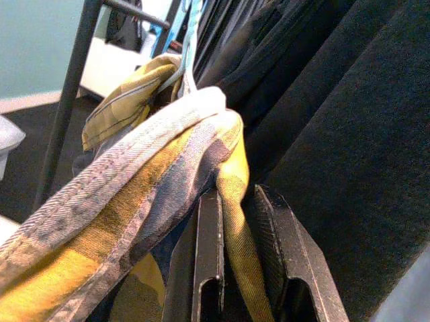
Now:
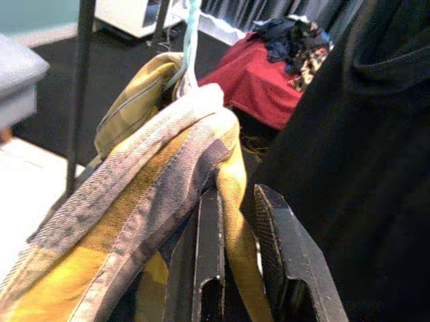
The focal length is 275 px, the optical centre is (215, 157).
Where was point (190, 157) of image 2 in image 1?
moved
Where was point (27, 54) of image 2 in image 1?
[4, 128]
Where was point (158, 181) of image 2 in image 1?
moved
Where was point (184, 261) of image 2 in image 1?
on the gripper
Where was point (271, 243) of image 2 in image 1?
on the gripper
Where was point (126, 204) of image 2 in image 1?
moved
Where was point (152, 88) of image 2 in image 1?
moved
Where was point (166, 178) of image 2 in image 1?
moved
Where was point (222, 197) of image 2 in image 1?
moved
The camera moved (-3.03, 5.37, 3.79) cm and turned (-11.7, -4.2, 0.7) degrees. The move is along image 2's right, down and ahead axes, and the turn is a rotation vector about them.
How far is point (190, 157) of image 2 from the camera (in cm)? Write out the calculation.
Match in image 1: it moved, so can't triangulate
Depth ≈ 9.2 cm
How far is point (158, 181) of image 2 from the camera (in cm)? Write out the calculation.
Match in image 1: it moved, so can't triangulate
Depth ≈ 9.0 cm
